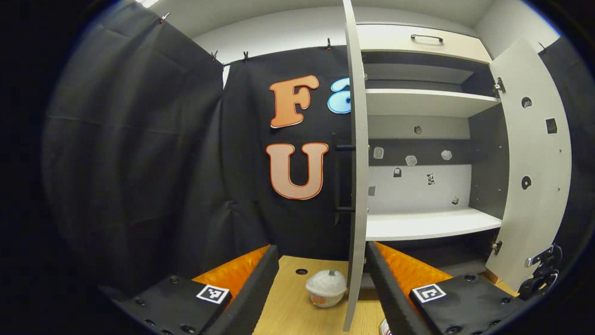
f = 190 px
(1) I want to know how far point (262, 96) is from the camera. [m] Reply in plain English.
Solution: From where the picture was taken, point (262, 96) is about 1.045m away.
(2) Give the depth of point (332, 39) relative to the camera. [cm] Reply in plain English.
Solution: Point (332, 39) is at a depth of 97.1cm.
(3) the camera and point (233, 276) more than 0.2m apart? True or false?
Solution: false
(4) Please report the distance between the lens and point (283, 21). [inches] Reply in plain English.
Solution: Point (283, 21) has a depth from the camera of 43.2in.
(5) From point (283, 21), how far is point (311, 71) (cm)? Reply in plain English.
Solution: A string stretched from point (283, 21) to point (311, 71) would measure 74.7cm.
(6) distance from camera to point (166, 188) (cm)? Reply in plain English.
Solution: The depth of point (166, 188) is 68.0cm.
